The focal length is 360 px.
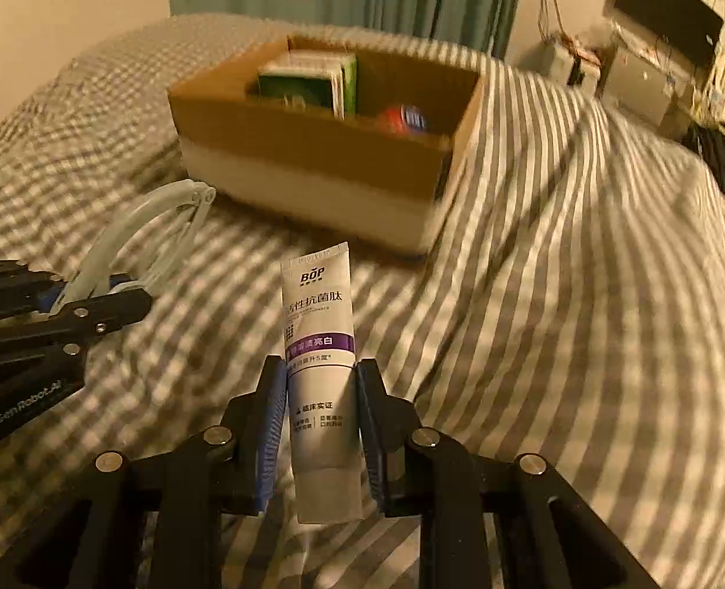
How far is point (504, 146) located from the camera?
370 mm

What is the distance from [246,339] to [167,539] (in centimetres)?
16.8

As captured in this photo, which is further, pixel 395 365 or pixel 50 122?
pixel 50 122

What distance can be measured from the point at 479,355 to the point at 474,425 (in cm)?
5.4

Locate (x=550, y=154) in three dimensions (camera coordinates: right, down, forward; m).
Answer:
(0.220, -0.155, 0.349)

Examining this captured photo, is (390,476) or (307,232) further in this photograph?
(307,232)

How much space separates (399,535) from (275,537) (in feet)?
0.190

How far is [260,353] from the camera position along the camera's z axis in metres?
0.203

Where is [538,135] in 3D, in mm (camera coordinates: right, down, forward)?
(219, -187, 368)

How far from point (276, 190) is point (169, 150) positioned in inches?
7.34

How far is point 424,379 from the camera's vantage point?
20.4 centimetres

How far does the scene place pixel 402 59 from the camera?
0.953 ft

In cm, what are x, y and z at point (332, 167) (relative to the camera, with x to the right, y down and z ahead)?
(-1.7, -7.6, 20.6)

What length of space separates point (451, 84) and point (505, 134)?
0.132m

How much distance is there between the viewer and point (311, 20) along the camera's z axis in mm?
1251

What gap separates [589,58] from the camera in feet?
3.823

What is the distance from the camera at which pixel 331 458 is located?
0.334 ft

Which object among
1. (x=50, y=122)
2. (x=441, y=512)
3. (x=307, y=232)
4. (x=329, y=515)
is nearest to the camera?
(x=441, y=512)

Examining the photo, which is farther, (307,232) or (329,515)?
(307,232)

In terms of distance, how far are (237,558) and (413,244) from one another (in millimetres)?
206

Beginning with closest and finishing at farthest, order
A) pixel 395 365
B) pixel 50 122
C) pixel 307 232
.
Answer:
pixel 395 365 < pixel 307 232 < pixel 50 122

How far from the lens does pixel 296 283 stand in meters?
0.124

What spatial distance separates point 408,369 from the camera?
0.206 meters
